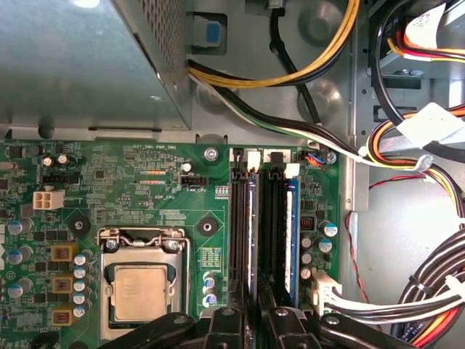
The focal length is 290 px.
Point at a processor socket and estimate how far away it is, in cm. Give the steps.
Position in the image: (142, 291)
Endpoints: (139, 265), (139, 321)
Span in the image = 321 - 265 = 56 px
Physical span ≈ 3.3 cm
Distance from the camera = focal length · physical span / span in the image = 290 · 3.3 / 56 = 17.1 cm
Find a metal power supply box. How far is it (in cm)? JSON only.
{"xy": [81, 65], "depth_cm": 7.3}
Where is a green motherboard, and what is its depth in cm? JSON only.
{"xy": [131, 182], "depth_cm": 17.0}
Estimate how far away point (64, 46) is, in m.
0.06
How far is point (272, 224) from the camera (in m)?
0.17
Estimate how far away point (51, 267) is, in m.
0.17
